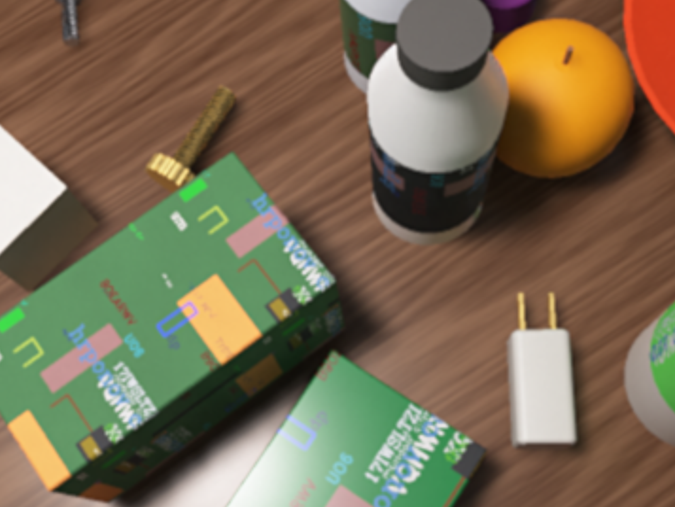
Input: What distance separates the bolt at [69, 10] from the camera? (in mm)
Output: 456
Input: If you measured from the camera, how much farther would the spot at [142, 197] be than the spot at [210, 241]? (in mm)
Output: 87
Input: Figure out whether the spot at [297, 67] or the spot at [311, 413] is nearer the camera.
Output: spot at [311, 413]
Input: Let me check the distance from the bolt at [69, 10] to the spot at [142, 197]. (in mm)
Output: 104
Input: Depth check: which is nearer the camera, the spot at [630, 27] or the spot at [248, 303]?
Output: spot at [248, 303]
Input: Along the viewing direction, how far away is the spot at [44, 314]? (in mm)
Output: 339
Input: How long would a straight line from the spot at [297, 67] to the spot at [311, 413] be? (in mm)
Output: 175
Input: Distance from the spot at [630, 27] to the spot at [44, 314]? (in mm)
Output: 280
